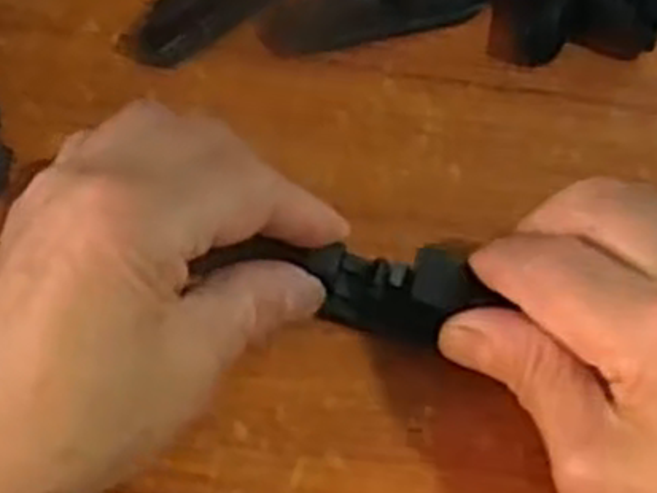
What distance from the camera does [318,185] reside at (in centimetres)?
38.1

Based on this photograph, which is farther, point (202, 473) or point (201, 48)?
point (201, 48)

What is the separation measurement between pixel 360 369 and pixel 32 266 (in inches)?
4.53

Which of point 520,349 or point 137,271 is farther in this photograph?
point 520,349

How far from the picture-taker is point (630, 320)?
0.290 m

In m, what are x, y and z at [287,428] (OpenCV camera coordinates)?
(-0.013, 0.054, 0.345)

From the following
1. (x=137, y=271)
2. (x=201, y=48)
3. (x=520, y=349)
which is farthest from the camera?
(x=201, y=48)

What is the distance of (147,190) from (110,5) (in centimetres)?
13.6

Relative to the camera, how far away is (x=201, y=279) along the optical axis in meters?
0.321

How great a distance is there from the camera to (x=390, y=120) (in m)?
0.396

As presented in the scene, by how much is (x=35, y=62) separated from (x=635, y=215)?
20.2 centimetres

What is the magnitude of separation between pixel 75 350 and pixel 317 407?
0.311 feet

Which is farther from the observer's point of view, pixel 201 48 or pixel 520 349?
pixel 201 48

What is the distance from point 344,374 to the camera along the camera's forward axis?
35.6 cm

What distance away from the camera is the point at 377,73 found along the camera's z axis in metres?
0.405

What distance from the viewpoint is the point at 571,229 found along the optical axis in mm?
326

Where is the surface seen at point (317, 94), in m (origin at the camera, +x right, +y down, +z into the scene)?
(-0.005, -0.052, 0.394)

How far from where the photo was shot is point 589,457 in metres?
0.301

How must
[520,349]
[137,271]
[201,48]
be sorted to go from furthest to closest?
[201,48] → [520,349] → [137,271]

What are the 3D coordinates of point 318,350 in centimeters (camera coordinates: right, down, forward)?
(-0.4, 3.2, 35.7)

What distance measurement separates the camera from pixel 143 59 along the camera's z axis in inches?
15.57

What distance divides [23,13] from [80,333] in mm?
164

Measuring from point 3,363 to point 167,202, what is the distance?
58mm
